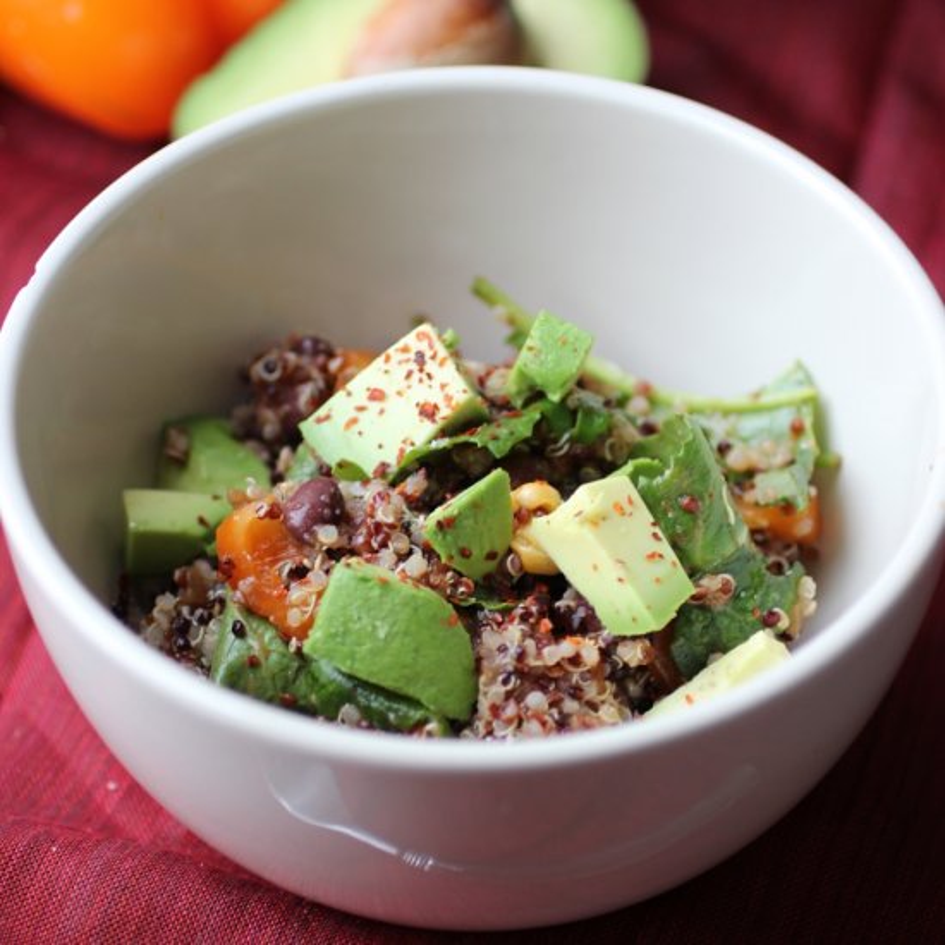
Input: Say whether the black bean at pixel <313, 507> is located less than 200 millimetres from the camera that shot this. True or false?
Output: false
Input: Give me the depth of the orange bell pepper at pixel <262, 566>.
Output: ~305 millimetres
Input: Is the gap between the camera and the quinoa salad smaller than 600 millimetres? True or false?
Output: true
Input: What is the Euclidean distance between the black bean at pixel <313, 507> and point <262, 229>?
Output: ~59 millimetres
Input: Could you estimate how much farther point <784, 404> is from the camera than point <330, 748>?
Output: ~81 millimetres
Input: Next, the distance between point <341, 536> and the quinoa salad at pixel <476, 536>.
Output: ~20 millimetres
Input: What's the camera's distance to point <341, 536>?
Output: ~305 millimetres
